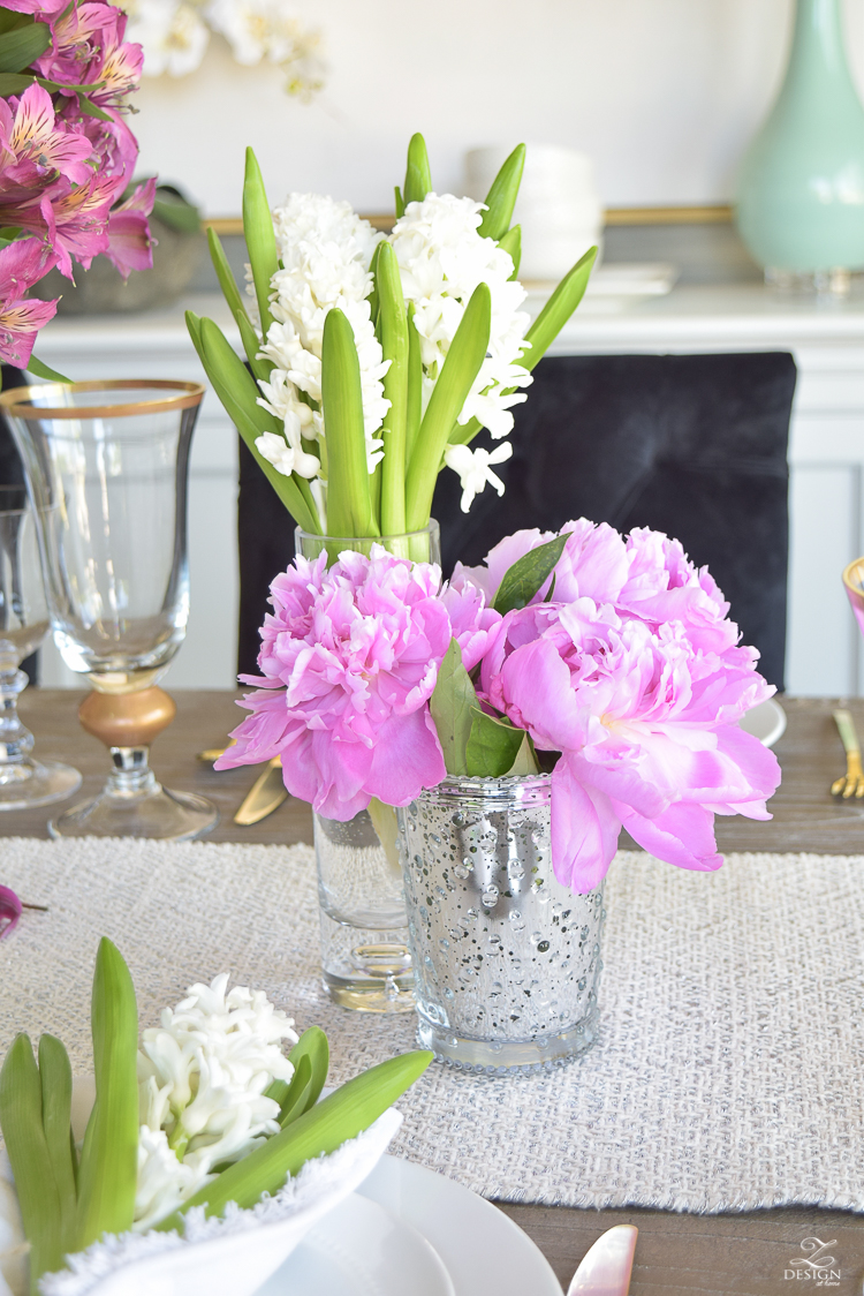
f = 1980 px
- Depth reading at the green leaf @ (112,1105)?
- The camera sees the green leaf @ (112,1105) at a depth of 619 millimeters.
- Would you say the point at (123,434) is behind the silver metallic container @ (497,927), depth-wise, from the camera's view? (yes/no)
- Yes
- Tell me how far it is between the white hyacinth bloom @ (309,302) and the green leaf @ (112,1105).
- The Euclidean distance from the white hyacinth bloom @ (309,302) to the green leaf @ (112,1105) measures 326 millimeters.
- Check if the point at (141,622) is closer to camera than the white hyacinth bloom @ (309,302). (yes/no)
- No
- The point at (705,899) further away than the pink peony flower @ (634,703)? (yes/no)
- Yes
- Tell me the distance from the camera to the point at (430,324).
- From the lens, the point at (430,324) is about 813 millimeters away.
